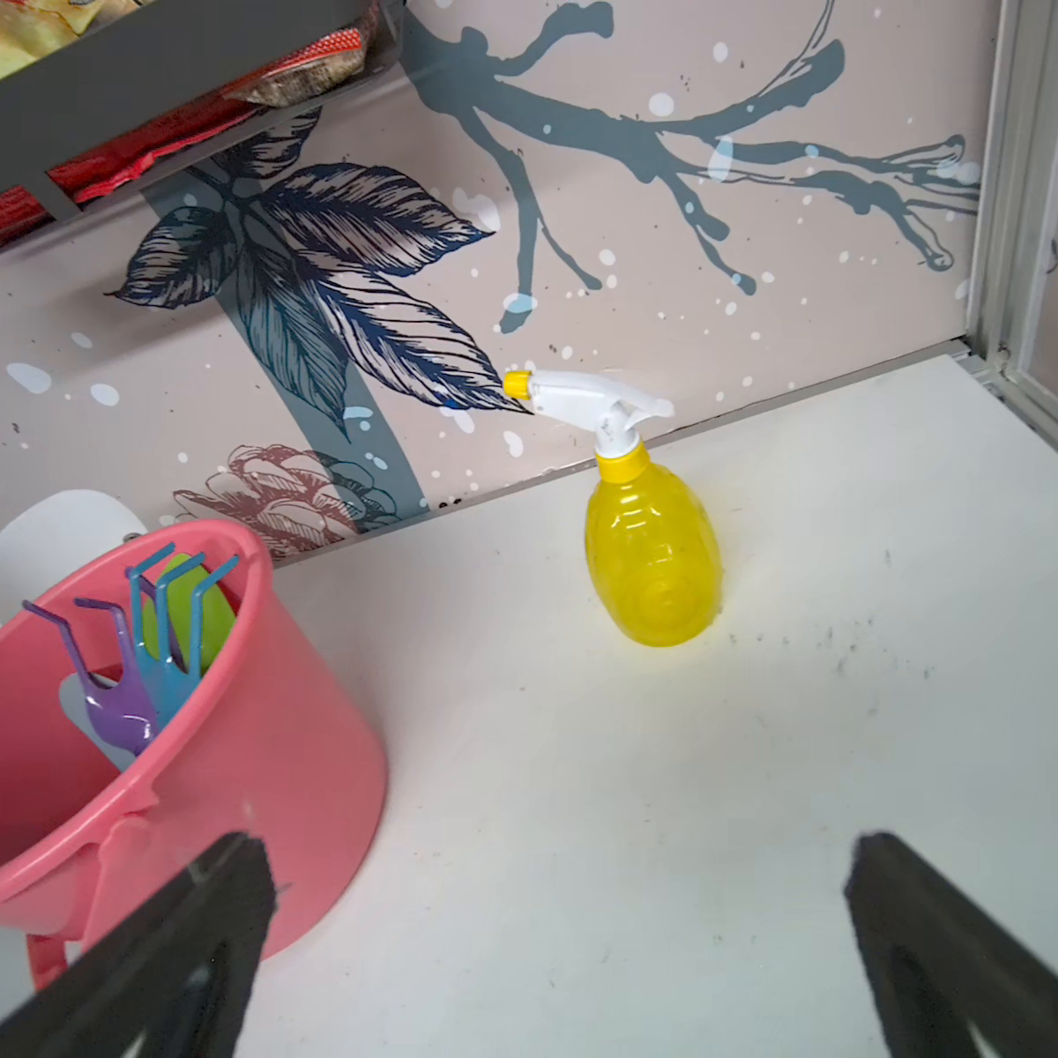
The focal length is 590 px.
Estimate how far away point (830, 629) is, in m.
0.384
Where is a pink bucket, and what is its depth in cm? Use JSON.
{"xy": [2, 828], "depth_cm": 32.2}
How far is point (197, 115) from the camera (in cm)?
31.2
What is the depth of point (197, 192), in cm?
48.0
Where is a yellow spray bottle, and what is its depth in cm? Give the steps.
Pixel: (654, 560)
Endpoints: (577, 372), (696, 634)
Size in the image = sqrt((696 - 577)**2 + (634 - 372)**2) = 288 px
Real size ~ 18.3 cm
Depth = focal length * real size / size in the image = 590 * 18.3 / 288 = 37.5 cm
